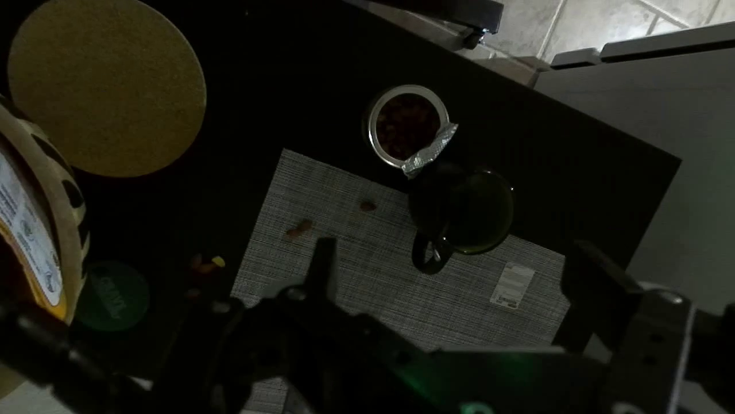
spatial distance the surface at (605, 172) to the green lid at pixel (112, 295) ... 24.8 inches
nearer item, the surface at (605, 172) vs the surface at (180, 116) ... the surface at (180, 116)
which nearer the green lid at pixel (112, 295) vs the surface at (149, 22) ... the surface at (149, 22)
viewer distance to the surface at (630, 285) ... 5.0 inches
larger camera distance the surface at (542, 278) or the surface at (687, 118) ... the surface at (687, 118)
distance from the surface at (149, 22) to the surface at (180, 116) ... 3.7 inches
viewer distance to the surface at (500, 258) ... 22.1 inches
